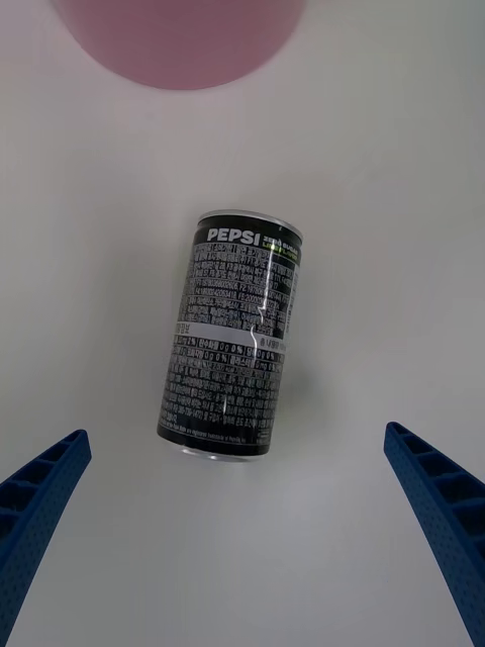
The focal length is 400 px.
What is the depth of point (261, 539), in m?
0.195
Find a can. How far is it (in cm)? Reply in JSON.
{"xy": [229, 345], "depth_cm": 16.5}
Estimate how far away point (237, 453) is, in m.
0.163
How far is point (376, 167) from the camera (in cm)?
22.4
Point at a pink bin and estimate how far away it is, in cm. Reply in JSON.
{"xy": [161, 43], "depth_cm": 19.3}
